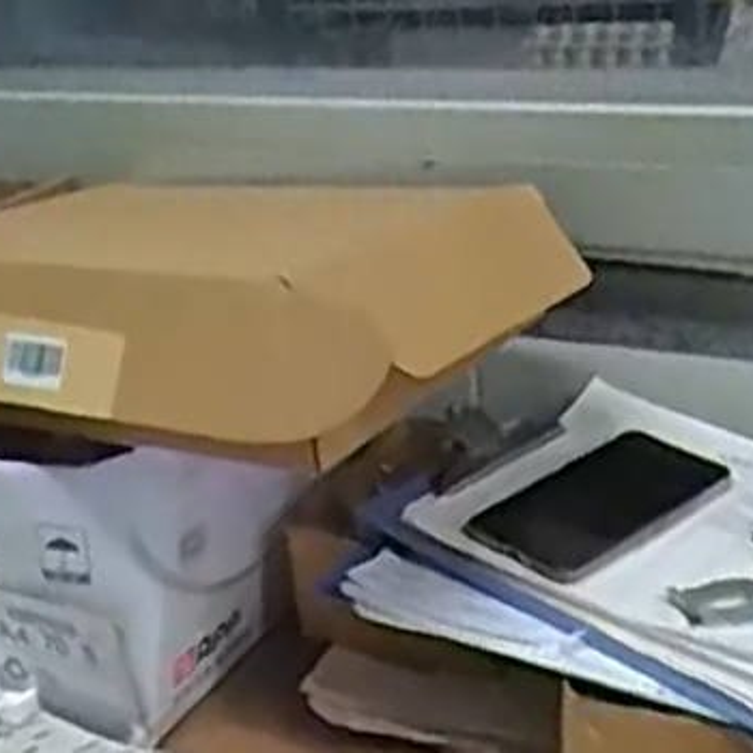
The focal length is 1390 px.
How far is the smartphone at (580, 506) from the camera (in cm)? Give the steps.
Edges: (463, 531), (729, 470)
Actual size parallel to the image plane ≈ 16.5 cm
Size in pixels = sqrt((729 - 463)^2 + (531 - 470)^2) = 273 px
Depth = focal length * actual size / size in pixels = 1390 * 16.5 / 273 = 84.0 cm
